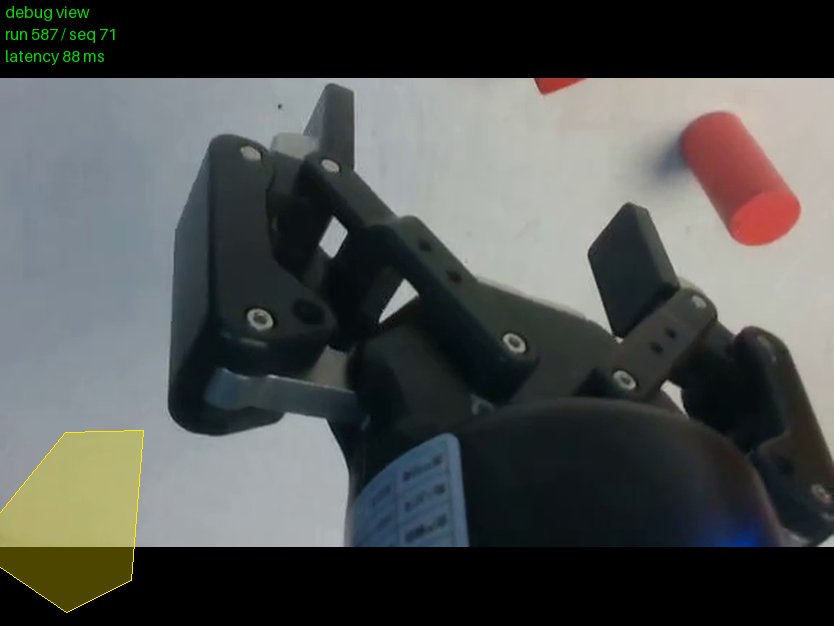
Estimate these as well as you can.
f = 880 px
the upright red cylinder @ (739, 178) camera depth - 0.37m
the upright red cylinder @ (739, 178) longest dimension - 0.07m
